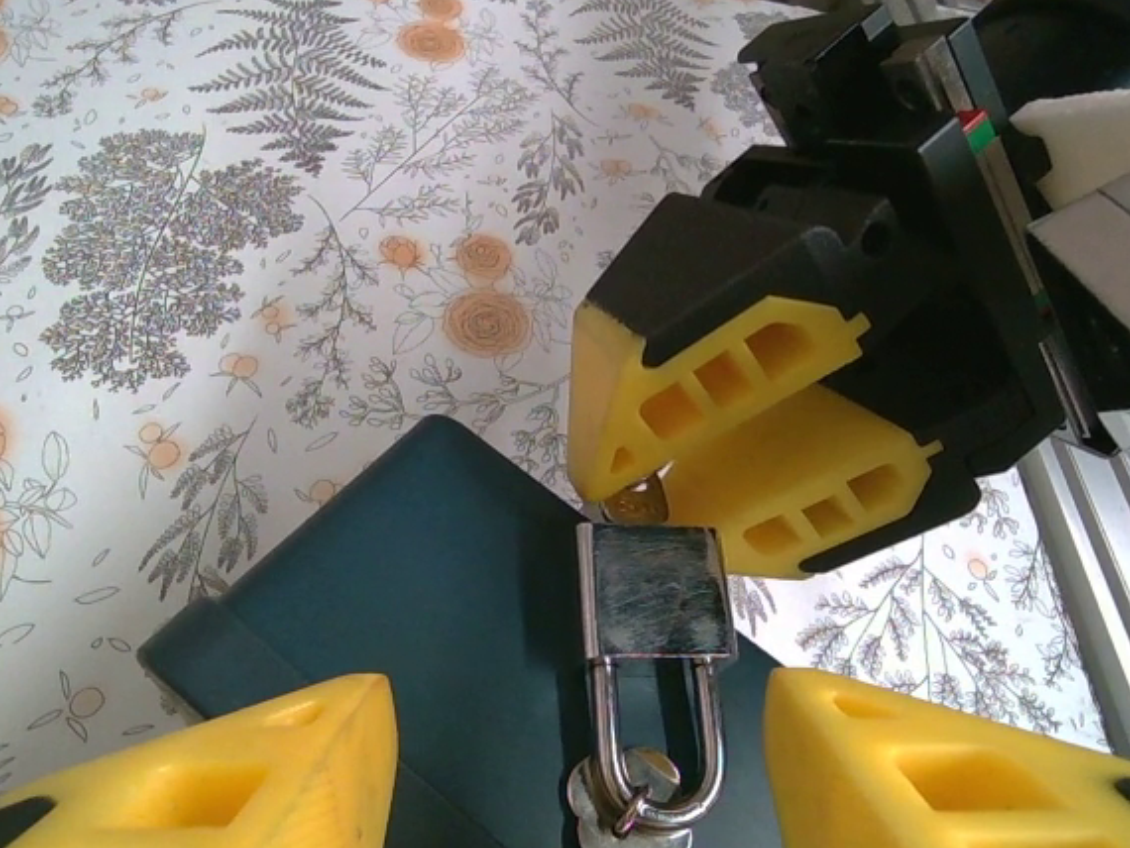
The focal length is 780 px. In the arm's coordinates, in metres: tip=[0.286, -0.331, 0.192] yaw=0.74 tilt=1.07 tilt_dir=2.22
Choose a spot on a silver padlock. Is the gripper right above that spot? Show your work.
Silver padlock: pixel (653, 579)
Where the gripper would land: (534, 782)
Offset right in the picture ≈ 0.020 m
Offset up in the picture ≈ 0.033 m
Picture right, in the arm's axes = (cos(yaw), sin(yaw)) = (cos(0.74), sin(0.74)) = (0.738, 0.674)
Picture up, in the arm's axes = (-sin(yaw), cos(yaw)) = (-0.674, 0.738)
Move = offset right × picture right + offset up × picture up = 0.020 × (0.738, 0.674) + 0.033 × (-0.674, 0.738) = (-0.007, 0.038) m
Goal = tip + move = (0.286, -0.331) + (-0.007, 0.038) = (0.279, -0.293) m
Distance to move = √((-0.007)² + 0.038²) = 0.039 m
Lined up (within 0.02 m)? 0.039 ≥ 0.02, so no
